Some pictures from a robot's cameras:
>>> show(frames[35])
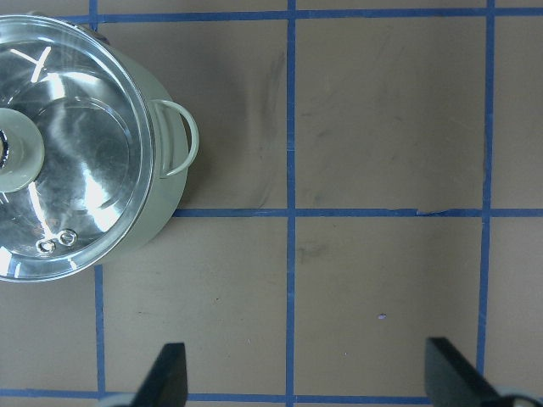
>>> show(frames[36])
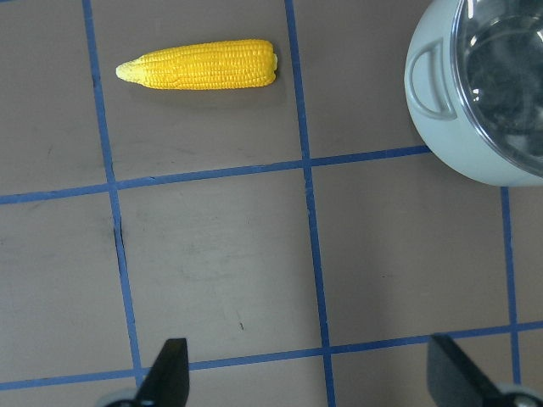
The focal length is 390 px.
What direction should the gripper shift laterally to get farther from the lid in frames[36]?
left

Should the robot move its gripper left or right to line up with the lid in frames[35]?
left

